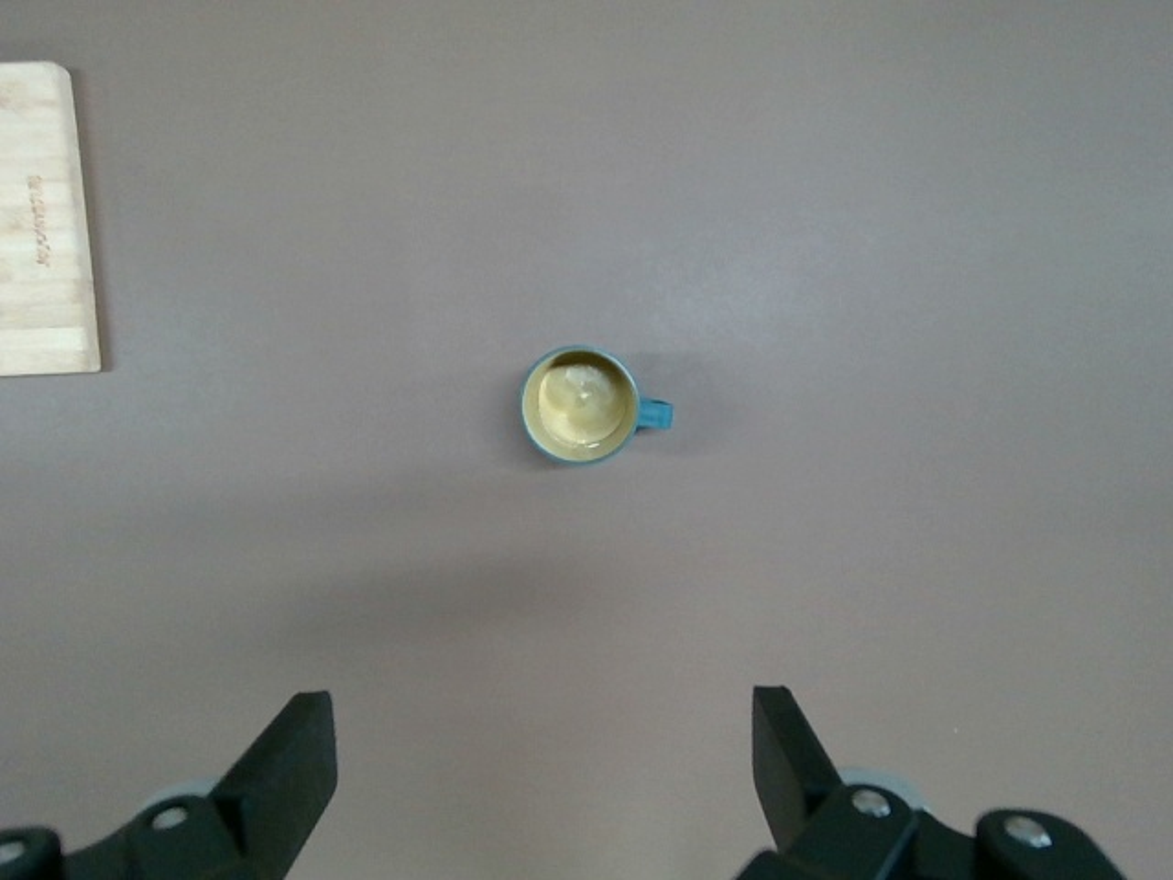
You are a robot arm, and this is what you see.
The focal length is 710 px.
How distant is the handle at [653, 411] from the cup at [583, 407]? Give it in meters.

0.057 meters

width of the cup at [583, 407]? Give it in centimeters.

9.1 centimeters

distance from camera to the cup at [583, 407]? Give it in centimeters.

56.9 centimeters

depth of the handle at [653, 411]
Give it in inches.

21.7 inches

